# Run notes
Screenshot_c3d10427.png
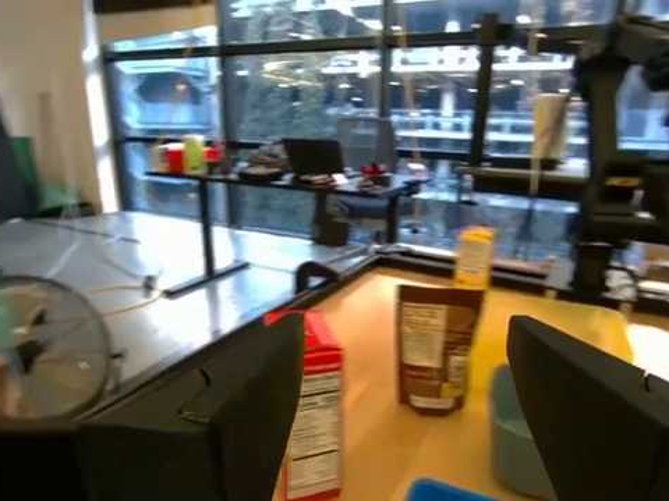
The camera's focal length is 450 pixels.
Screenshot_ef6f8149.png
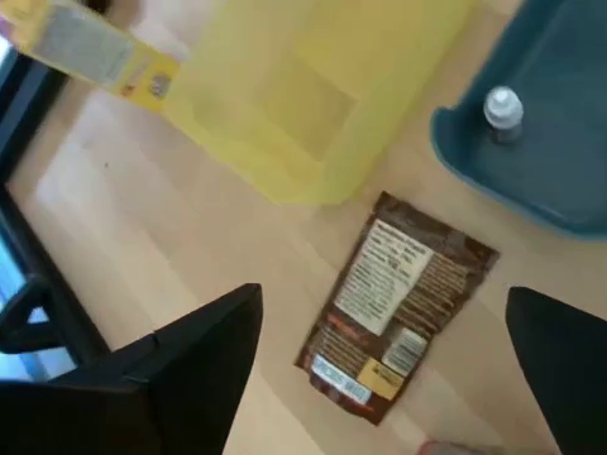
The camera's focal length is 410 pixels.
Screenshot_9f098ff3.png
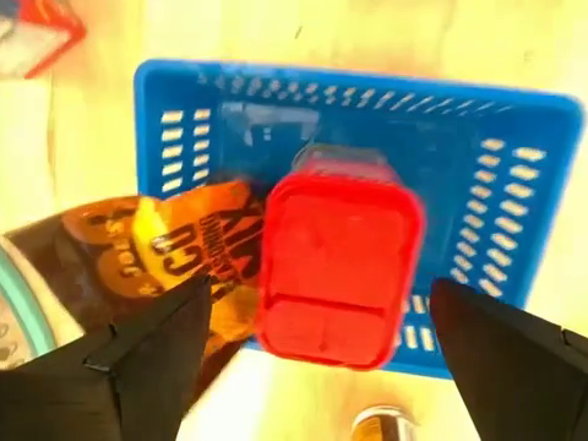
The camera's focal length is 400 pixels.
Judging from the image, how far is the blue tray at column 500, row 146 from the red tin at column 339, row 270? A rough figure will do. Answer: about 0.1 m
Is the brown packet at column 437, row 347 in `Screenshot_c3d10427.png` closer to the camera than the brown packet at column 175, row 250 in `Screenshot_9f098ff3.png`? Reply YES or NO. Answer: NO
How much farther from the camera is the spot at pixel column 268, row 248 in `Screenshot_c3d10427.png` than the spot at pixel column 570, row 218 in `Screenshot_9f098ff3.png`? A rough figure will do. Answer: 3.6 m
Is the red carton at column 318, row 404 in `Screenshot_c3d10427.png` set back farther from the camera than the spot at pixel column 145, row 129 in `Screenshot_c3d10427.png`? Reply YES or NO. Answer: NO
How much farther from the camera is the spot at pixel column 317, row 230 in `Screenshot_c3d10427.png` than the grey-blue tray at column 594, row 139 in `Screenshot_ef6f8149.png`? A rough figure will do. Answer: 3.5 m
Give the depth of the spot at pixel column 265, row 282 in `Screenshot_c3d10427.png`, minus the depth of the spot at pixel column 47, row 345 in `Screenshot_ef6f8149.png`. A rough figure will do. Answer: 2.8 m
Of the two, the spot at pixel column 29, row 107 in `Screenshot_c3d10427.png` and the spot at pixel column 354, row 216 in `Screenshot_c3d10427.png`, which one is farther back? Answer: the spot at pixel column 29, row 107 in `Screenshot_c3d10427.png`
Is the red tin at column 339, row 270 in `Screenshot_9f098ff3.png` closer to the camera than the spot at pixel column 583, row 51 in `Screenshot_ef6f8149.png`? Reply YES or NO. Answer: YES
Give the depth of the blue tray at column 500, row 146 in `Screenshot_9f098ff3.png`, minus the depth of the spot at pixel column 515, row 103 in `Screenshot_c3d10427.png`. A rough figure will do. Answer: -2.7 m
